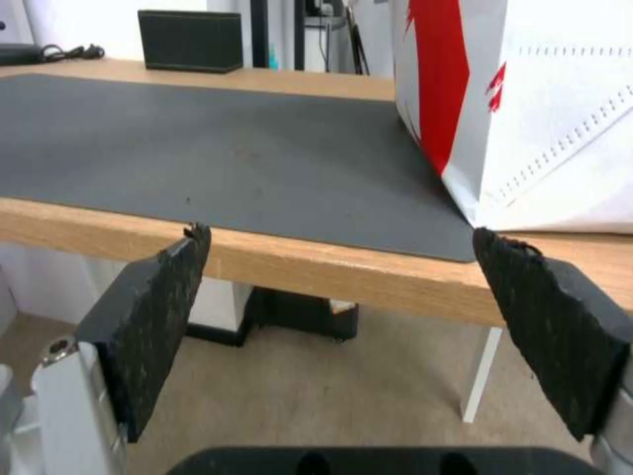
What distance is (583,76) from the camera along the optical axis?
0.21m

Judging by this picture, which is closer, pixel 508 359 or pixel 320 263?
pixel 320 263

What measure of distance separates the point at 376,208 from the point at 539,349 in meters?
0.19

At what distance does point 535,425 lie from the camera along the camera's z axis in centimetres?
106.2

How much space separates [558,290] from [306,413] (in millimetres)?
1062

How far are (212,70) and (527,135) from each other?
690 millimetres

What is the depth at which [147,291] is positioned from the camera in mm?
87

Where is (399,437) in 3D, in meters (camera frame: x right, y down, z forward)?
(0.257, 0.465, 1.008)

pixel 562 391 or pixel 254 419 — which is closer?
pixel 562 391

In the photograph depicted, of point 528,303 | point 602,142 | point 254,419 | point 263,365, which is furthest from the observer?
point 263,365

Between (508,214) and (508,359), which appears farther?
(508,359)

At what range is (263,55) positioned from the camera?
3.162ft

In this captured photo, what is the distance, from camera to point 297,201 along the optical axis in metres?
0.28

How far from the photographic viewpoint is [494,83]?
21.6 cm

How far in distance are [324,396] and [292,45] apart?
120.3 cm

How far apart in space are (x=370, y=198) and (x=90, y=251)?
9.39 inches

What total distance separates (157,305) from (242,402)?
1.08m

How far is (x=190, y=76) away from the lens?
70.2cm

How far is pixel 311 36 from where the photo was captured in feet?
5.74

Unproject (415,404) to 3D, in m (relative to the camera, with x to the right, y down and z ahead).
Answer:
(0.333, 0.422, 1.095)

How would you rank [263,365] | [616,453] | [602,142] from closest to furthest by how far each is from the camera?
[616,453]
[602,142]
[263,365]

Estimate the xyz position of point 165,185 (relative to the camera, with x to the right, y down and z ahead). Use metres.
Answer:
(-0.143, -0.038, 0.300)

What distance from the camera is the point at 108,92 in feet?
1.83
